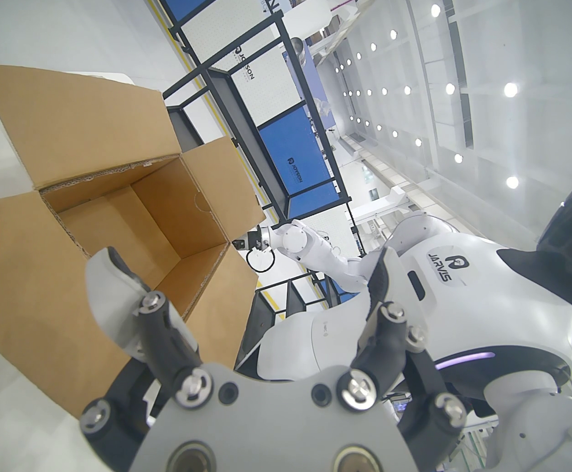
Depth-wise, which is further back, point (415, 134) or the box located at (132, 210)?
point (415, 134)
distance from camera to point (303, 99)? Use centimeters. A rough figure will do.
about 271 centimeters
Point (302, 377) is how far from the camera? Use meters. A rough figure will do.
about 0.50 meters
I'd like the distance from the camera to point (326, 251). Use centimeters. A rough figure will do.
about 69 centimeters
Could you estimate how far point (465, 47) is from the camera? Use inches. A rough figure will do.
about 141 inches
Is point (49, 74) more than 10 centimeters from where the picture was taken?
yes
